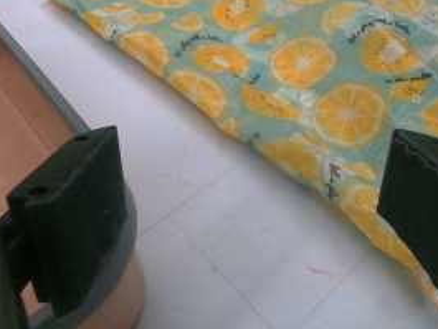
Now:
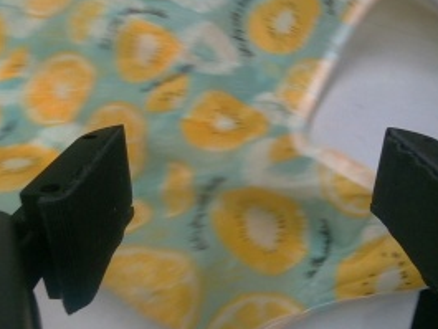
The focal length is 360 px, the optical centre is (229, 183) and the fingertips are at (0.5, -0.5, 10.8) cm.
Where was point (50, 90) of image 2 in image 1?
[293, 61]
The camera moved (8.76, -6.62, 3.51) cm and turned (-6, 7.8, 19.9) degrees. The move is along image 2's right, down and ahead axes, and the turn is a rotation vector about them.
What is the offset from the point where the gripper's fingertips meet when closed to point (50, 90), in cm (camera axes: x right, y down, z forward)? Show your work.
Same point in image 1: (293, 61)
Lens distortion: small
Without the rotation = (293, 61) rotated by (6, -7.8, -19.9) degrees = (193, 12)
Shift in x = 193 − 50 = 143 px
Pixels from centre = 193 − 229 = -36 px
Depth = (focal length × move right − pixels from centre × move ahead) ÷ shift = (360 × 8.76 − (-36) × 3.51) ÷ 143 = (3153.6 − (-126.36)) ÷ 143 = 3279.96 ÷ 143 = 22.9 cm
Right of the camera = (x − centre x) × depth ÷ focal length = (50 − 229) × 22.9 ÷ 360 = -11.4 cm
Down from the camera = (y − centre y) × depth ÷ focal length = (90 − 183) × 22.9 ÷ 360 = -5.9 cm
Offset = (right, down, depth) − fingertips = (-11.4, -5.9, 22.9) − (0.5, -0.5, 10.8) = (-11.9, -5.4, 12.1) cm
If I closed now, would that point be between the fingertips? no
